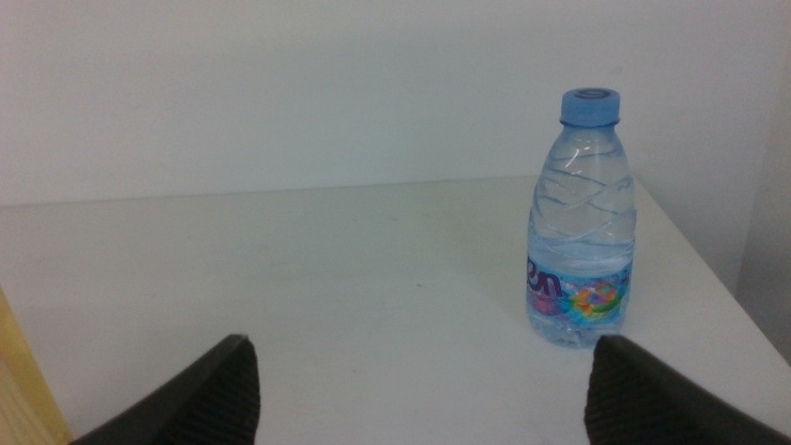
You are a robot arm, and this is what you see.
**Using screen coordinates where y increases downward, is the dy needed to move a cursor from the blue cap at pixel (x=591, y=104) to the bottle at pixel (x=583, y=214) positive or negative?
A: positive B: negative**
A

**To tow the bottle at pixel (x=583, y=214) toward the nearer side edge of the picture, do you pull it left?
A: yes B: no**
B

